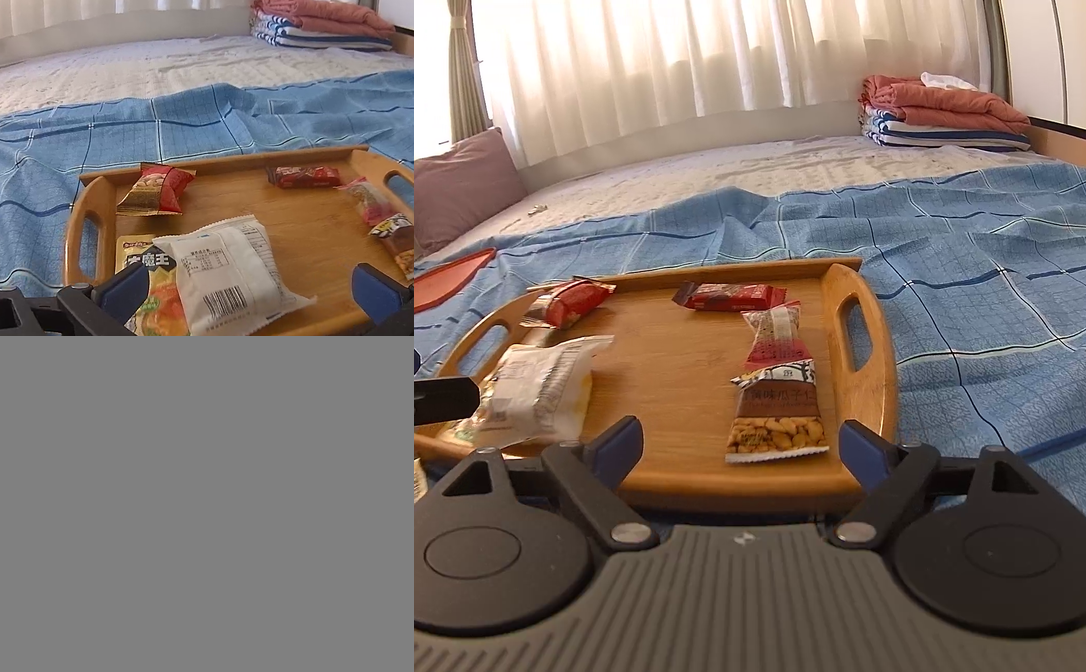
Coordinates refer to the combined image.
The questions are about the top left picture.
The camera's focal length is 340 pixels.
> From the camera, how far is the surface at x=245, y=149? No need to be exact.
Approximately 18in.
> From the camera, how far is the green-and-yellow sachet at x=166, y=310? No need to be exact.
Approximately 9in.
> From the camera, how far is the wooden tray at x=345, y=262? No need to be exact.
Approximately 10in.
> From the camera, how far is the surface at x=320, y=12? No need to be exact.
Approximately 45in.
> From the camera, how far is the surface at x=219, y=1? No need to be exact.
Approximately 56in.
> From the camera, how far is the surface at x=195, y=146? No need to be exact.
Approximately 19in.
